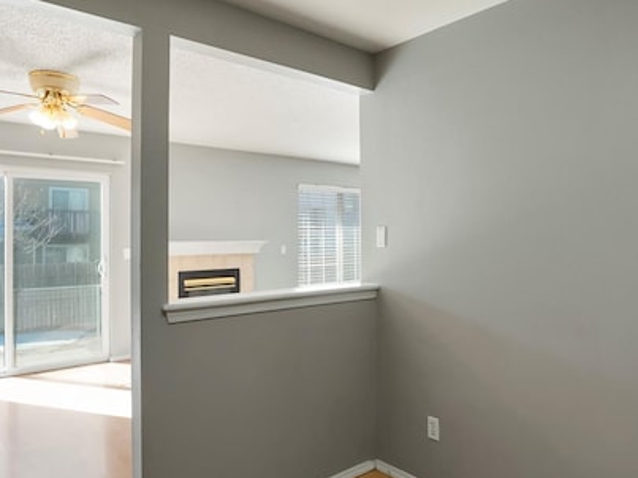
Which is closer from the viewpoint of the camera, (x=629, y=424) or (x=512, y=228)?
(x=629, y=424)

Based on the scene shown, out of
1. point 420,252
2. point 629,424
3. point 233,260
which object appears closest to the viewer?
point 629,424

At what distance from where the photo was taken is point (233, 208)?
6.03 m

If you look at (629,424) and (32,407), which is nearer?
(629,424)

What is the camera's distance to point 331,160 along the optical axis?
6940mm

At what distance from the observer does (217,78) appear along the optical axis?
320 centimetres

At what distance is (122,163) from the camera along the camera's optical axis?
5.26 metres

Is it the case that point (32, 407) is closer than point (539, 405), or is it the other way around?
point (539, 405)

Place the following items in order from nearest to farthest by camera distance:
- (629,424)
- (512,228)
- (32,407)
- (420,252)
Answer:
(629,424), (512,228), (420,252), (32,407)

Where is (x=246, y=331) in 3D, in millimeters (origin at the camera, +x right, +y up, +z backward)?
(-334, -423, -2239)

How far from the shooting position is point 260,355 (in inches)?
90.2

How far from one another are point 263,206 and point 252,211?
177mm

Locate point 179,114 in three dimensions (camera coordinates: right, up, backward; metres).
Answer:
(-1.22, 1.09, -4.19)

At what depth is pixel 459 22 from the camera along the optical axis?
2.32 meters

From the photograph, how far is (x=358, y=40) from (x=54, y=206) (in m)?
3.91

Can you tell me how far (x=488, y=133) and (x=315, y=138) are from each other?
3216 millimetres

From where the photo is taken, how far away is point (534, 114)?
80.9 inches

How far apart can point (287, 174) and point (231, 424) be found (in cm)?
466

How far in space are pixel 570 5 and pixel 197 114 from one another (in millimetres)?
3105

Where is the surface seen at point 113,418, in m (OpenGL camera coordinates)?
(-1.50, -1.30, -3.59)

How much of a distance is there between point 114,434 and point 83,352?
2213 mm

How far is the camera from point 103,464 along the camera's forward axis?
2.87 metres

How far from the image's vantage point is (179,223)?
5.63 m
